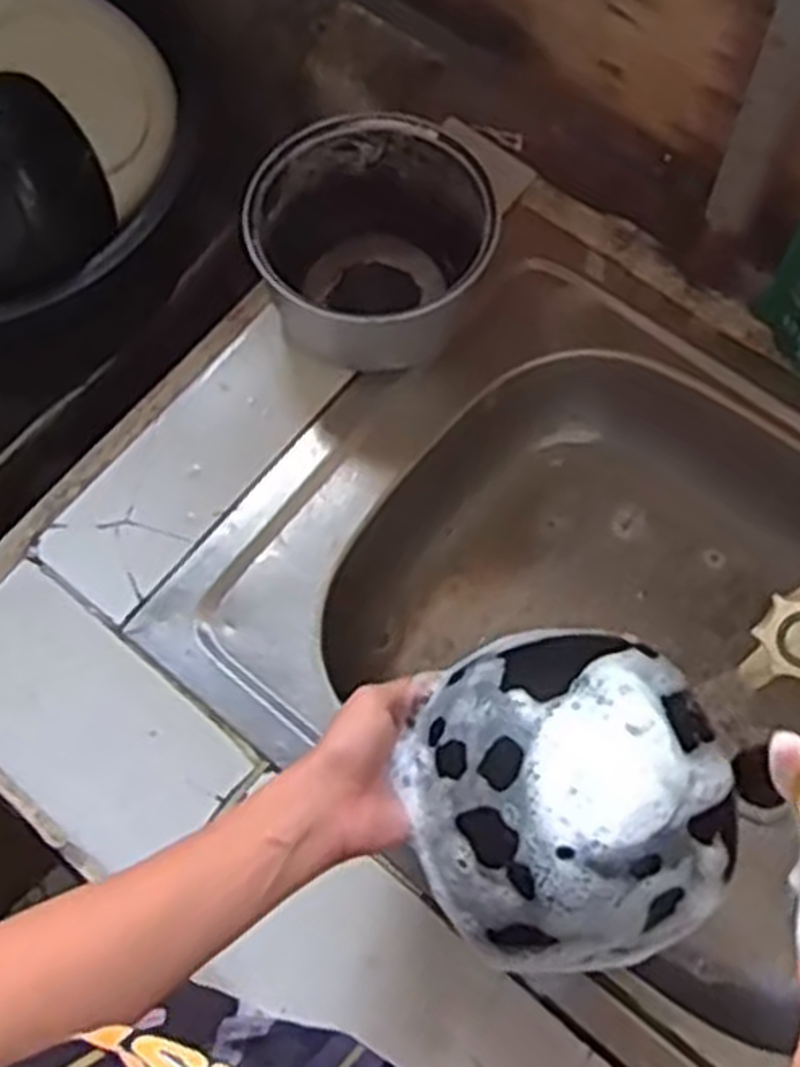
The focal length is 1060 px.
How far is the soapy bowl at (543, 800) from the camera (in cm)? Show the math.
Edge pixels: (391, 782), (736, 782)
Physical span ≈ 18.2 cm
Span in pixels = 736 - 391 = 345 px
Distance from the camera = focal length * physical span / span in pixels = 1060 * 18.2 / 345 = 55.9 cm
